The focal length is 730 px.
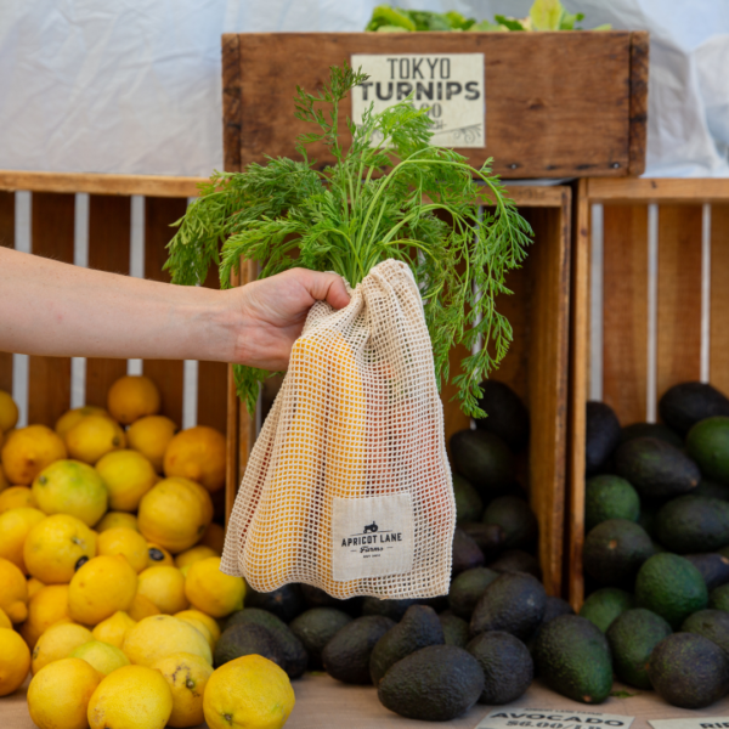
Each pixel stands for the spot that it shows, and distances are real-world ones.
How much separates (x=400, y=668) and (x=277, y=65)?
1010mm

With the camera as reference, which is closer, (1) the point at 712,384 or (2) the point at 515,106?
(2) the point at 515,106

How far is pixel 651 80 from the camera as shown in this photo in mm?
1491

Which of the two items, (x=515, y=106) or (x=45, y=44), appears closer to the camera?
(x=515, y=106)

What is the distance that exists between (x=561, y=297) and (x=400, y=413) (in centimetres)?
63

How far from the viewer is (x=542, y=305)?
151cm

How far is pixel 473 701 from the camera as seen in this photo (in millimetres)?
1035

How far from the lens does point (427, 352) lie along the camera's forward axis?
2.71 ft

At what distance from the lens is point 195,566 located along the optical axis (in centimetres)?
129

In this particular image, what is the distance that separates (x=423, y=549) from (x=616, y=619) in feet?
1.82

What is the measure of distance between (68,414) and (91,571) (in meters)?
0.54

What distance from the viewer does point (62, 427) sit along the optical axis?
161 centimetres

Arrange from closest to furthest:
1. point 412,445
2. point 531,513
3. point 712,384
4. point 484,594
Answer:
point 412,445 → point 484,594 → point 531,513 → point 712,384

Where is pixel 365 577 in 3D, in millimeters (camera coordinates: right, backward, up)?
(1, -822, -240)

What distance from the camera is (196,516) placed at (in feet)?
4.67

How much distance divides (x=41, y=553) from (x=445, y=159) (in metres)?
0.94

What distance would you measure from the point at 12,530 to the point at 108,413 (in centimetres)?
41

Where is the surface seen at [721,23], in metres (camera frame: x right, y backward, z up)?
(0.74, -1.51, 0.71)

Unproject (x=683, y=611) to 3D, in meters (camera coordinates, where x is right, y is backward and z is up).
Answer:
(0.53, -1.22, -0.41)

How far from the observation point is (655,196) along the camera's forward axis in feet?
4.37

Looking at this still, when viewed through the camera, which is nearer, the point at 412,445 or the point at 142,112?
the point at 412,445

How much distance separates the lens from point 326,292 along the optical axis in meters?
0.90

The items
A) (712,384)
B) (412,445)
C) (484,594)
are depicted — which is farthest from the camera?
(712,384)
